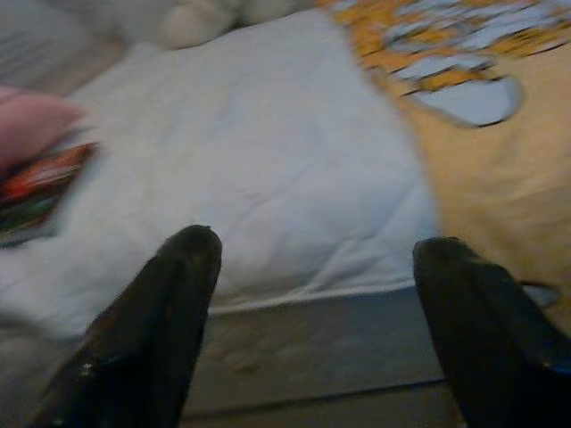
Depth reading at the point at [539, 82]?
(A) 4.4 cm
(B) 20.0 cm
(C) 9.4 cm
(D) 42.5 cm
D
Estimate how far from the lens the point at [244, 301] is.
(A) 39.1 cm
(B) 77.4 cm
A
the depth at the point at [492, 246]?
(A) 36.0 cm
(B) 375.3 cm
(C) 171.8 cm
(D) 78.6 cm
A
